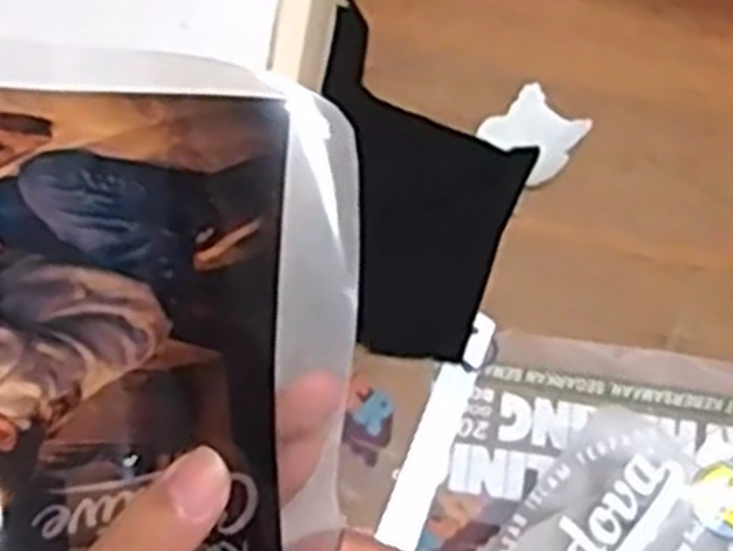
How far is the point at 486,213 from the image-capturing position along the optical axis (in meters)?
0.847

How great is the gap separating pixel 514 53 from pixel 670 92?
12.7 centimetres

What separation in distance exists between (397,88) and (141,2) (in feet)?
0.799

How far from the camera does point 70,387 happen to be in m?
0.267

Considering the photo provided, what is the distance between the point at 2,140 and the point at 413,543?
577mm

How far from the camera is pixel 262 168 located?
0.257 metres

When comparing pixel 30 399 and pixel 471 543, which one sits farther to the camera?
pixel 471 543

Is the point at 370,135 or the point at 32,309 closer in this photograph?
the point at 32,309

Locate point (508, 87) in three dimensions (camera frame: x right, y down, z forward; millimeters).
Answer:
(112, -149, 898)

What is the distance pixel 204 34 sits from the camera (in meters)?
0.703

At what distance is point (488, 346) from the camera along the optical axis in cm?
82.4

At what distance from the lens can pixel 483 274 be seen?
837 millimetres

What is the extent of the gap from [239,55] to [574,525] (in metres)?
0.377

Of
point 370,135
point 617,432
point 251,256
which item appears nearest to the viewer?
point 251,256

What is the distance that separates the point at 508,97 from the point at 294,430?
0.670 meters

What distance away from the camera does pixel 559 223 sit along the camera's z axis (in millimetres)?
851

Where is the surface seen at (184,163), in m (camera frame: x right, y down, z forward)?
(-0.043, -0.026, 0.263)

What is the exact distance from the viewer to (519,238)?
0.846m

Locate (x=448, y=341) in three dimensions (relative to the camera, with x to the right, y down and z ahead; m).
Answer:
(0.060, 0.048, 0.822)

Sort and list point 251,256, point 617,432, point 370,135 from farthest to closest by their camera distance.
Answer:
point 370,135, point 617,432, point 251,256

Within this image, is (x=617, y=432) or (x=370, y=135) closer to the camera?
(x=617, y=432)

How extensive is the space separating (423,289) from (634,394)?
17.2 centimetres

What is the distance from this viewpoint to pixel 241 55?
0.697m
